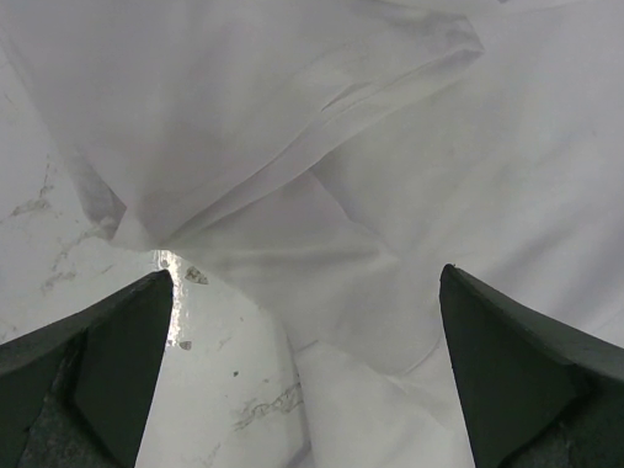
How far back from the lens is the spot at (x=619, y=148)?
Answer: 9.0 in
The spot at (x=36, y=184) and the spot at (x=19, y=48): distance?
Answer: 2.2 in
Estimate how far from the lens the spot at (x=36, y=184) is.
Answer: 8.0 in
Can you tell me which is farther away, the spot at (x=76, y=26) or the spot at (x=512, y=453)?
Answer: The spot at (x=76, y=26)
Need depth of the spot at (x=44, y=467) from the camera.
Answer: 3.2 in
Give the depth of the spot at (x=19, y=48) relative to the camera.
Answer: 7.6 in
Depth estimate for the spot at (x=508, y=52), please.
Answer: 8.4 in
